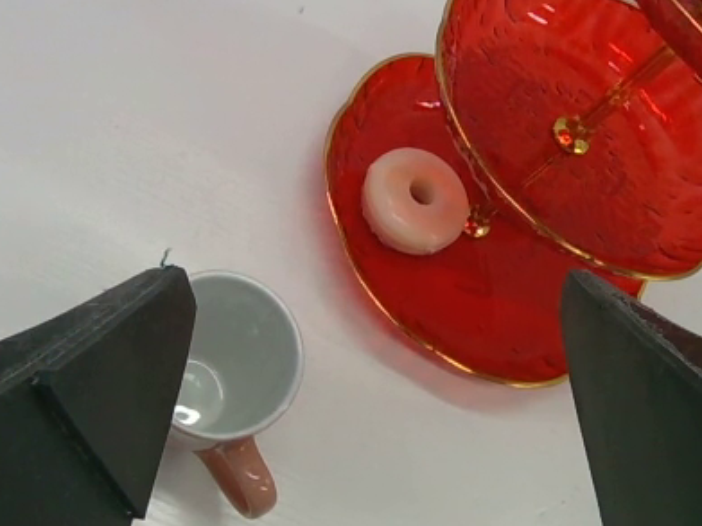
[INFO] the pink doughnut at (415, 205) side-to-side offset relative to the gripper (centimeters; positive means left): -1.3
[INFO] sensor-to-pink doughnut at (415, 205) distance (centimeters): 42.5
